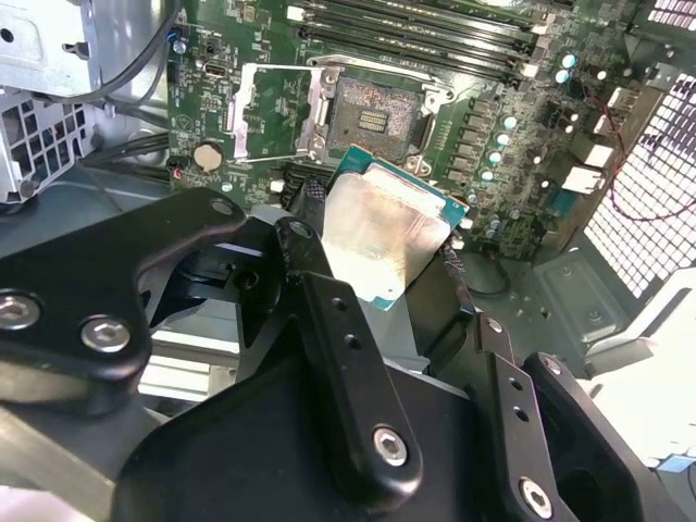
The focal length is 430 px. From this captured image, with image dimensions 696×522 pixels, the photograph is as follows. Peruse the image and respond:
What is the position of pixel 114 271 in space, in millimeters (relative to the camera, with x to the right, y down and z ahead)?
(-39, 2, 72)

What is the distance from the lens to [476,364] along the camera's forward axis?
0.320 ft

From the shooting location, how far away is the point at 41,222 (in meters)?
0.29

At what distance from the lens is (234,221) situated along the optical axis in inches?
3.92

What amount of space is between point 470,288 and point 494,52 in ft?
0.53

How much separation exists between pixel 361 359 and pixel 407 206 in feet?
0.25

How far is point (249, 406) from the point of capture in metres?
0.07

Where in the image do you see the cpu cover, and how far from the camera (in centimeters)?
[277,103], 29.8 centimeters

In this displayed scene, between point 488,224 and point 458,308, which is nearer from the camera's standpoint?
point 458,308

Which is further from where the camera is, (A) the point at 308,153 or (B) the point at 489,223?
(B) the point at 489,223

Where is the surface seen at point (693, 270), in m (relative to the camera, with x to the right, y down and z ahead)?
(0.171, 0.005, 0.210)

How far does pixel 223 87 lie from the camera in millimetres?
293

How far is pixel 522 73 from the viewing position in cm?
26.9

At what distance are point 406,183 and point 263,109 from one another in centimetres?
19.5

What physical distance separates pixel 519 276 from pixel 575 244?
46 millimetres

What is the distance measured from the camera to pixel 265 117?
0.30 m

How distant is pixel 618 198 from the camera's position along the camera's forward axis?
0.28 meters

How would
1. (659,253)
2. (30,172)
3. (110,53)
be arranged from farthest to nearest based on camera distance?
(110,53)
(30,172)
(659,253)
